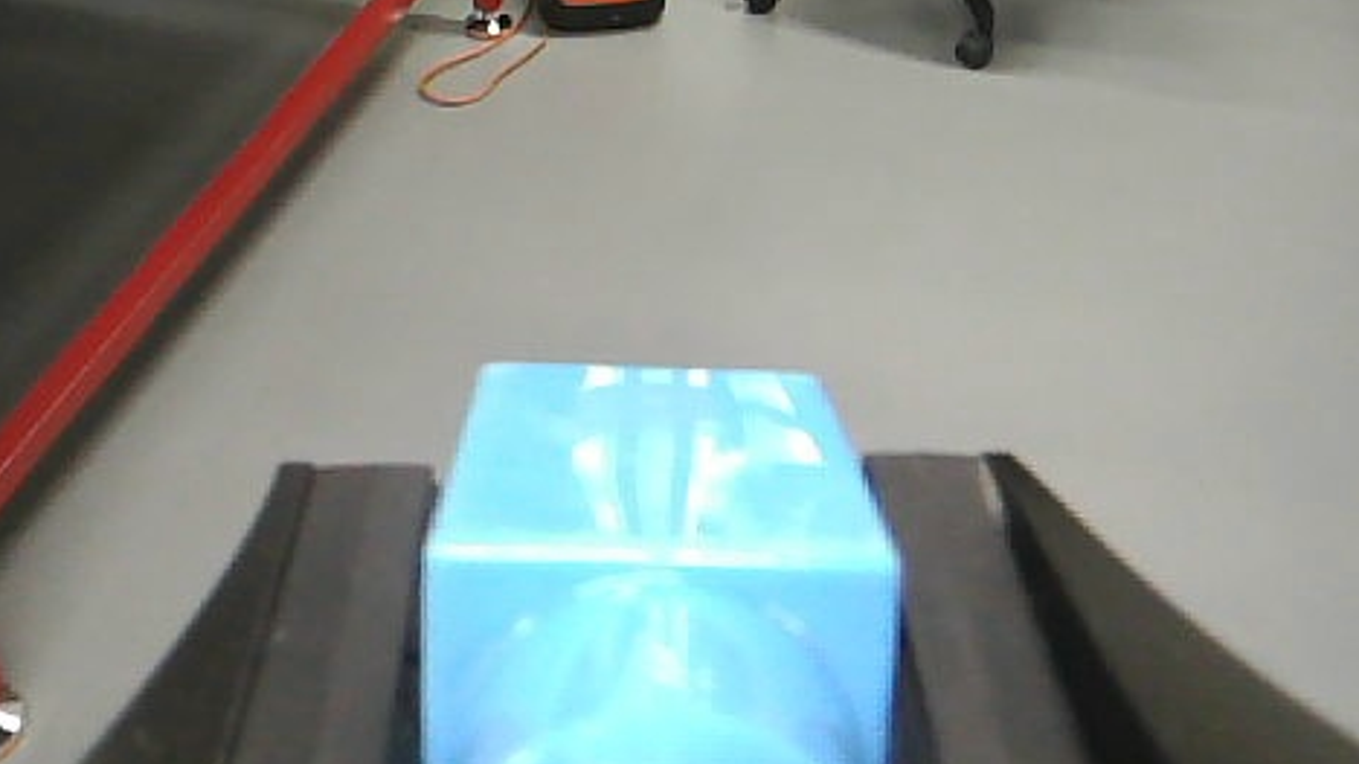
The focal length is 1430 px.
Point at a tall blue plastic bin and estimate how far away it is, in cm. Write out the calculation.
Position in the image: (663, 565)
Opposite edges: (425, 643), (895, 643)
Size in pixels = 895 - 425 = 470 px
Real size ≈ 3.0 cm
Distance from the camera = focal length * real size / size in pixels = 1430 * 3.0 / 470 = 9.1 cm
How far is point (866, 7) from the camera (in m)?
2.41
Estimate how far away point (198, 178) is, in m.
2.02
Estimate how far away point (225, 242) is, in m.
1.91
